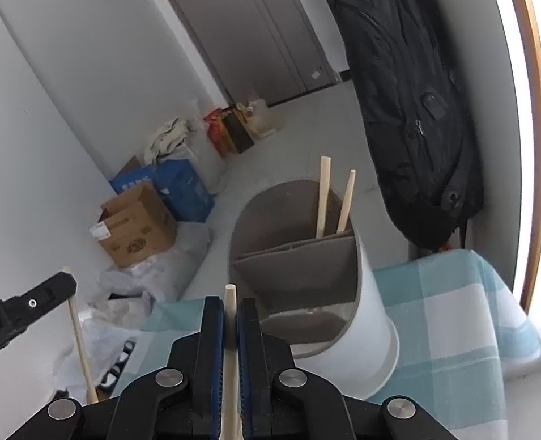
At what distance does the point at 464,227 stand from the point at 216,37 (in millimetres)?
2299

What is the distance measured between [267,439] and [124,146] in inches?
67.81

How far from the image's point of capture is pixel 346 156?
4.910 feet

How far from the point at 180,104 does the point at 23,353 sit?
5.752 feet

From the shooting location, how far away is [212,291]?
3.838 ft

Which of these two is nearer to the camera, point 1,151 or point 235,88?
point 1,151

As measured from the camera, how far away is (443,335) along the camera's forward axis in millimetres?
289

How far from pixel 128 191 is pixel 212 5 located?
167.1 cm

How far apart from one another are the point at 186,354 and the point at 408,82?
40.3 cm

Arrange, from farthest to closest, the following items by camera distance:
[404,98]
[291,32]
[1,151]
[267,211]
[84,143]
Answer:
[291,32] > [84,143] > [1,151] > [404,98] > [267,211]

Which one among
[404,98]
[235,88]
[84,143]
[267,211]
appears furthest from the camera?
[235,88]

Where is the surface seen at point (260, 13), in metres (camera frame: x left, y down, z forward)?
(0.037, -1.443, 2.143)

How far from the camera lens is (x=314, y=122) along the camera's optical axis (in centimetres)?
196.5

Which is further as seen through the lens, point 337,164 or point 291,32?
point 291,32

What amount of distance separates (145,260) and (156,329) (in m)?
0.84

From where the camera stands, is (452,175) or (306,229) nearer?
(306,229)

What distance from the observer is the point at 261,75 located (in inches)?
96.66

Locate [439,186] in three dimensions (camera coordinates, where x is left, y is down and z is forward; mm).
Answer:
(-245, -46, 460)

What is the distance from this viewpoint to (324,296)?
0.924 feet

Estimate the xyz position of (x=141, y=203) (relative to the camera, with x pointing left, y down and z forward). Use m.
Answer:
(0.449, -0.058, 1.161)

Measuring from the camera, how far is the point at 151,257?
4.121 ft

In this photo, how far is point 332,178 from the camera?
140.7cm

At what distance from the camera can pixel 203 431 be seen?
0.215ft
